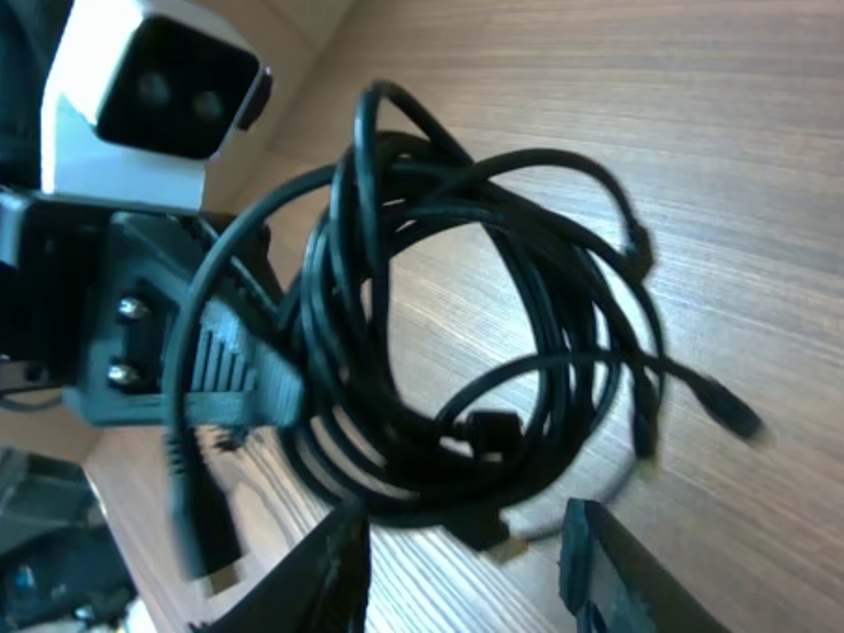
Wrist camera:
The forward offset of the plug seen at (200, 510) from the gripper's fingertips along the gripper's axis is 2 inches.
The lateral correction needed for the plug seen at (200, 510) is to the left.
